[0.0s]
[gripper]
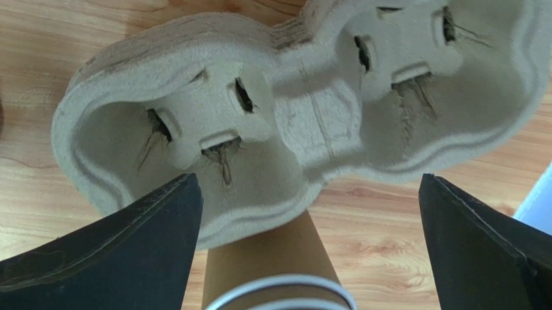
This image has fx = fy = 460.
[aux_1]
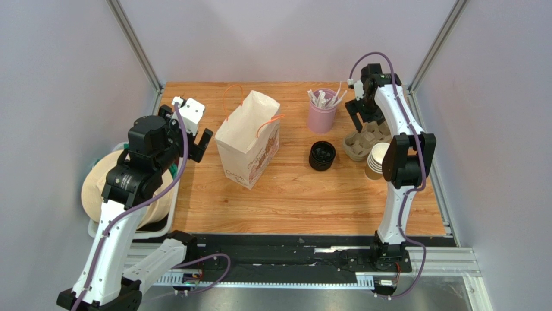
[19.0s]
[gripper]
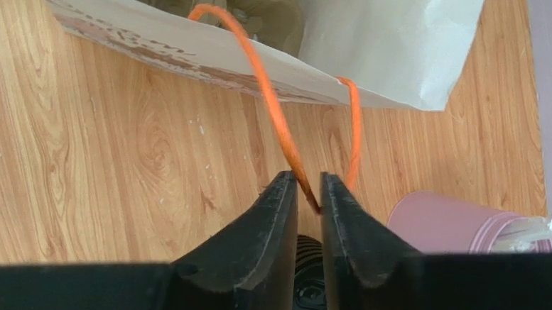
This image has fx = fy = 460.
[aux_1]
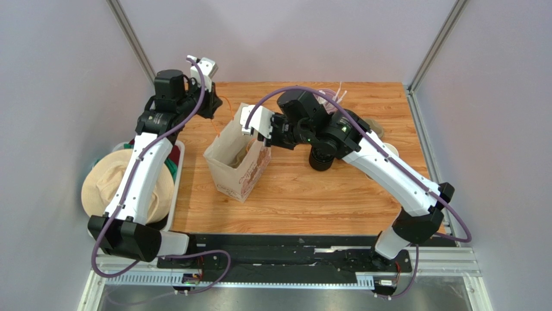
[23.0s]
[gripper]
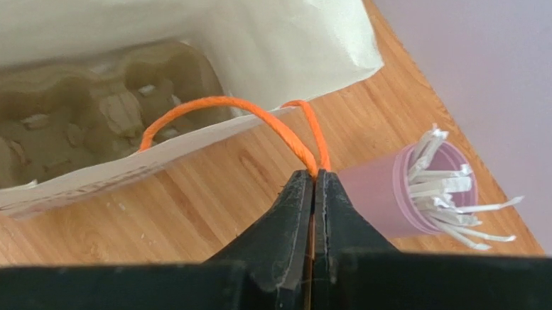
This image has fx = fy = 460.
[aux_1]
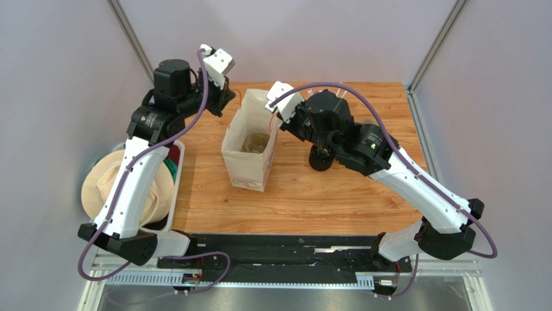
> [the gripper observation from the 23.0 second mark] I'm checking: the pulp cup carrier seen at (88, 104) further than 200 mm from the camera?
Yes
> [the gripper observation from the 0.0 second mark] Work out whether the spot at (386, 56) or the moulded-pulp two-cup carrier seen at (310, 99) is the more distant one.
The spot at (386, 56)
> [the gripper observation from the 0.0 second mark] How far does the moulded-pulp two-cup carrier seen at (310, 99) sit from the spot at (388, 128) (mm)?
61 mm
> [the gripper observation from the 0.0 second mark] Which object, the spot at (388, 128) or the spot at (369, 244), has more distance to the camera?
The spot at (369, 244)
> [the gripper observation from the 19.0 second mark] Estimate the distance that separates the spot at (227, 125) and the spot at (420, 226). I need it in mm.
245 mm
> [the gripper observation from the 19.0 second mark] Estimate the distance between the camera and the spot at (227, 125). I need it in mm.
478 mm
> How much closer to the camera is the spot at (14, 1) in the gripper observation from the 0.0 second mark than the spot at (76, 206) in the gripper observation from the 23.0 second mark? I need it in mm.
268 mm
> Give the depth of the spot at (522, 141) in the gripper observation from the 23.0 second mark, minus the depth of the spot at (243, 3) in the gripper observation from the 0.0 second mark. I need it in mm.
435 mm
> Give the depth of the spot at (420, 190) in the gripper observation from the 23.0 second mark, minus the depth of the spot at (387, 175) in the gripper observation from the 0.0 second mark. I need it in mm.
231 mm
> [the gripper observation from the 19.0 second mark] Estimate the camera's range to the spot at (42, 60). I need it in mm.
412 mm
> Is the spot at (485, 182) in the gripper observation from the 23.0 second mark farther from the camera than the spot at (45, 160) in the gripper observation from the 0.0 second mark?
Yes
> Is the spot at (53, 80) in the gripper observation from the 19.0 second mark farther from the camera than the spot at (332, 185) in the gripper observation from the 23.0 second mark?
Yes
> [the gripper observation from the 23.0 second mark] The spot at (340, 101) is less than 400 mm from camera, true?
No
